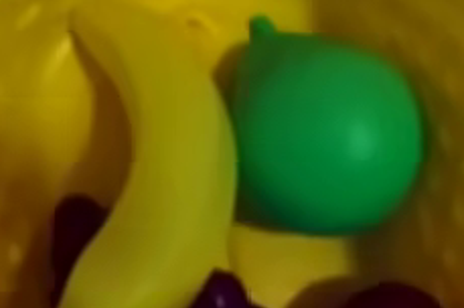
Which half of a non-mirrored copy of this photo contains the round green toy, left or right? right
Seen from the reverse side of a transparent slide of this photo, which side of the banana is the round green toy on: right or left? left
